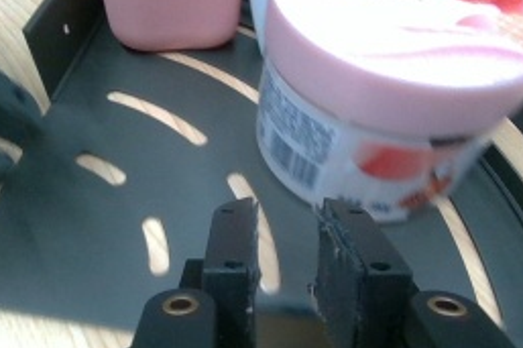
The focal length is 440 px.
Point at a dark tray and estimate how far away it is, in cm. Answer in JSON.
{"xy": [53, 263], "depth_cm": 15.9}
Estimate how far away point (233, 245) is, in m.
0.084
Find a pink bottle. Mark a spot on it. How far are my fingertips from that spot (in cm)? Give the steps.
Where the fingertips would meet: pixel (278, 251), depth ≈ 11.2 cm
Pink bottle: pixel (169, 9), depth ≈ 20.2 cm
Forward = object depth − fingertip depth = 20.2 − 11.2 = 9.0 cm
Right of the fingertips ≈ -4.2 cm
Down from the fingertips ≈ -10.5 cm
Straight-line distance = √(forward² + right² + down²) = √(9.0² + (-4.2)² + (-10.5)²) = 14.5 cm
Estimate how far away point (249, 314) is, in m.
0.078
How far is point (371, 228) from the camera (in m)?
0.090
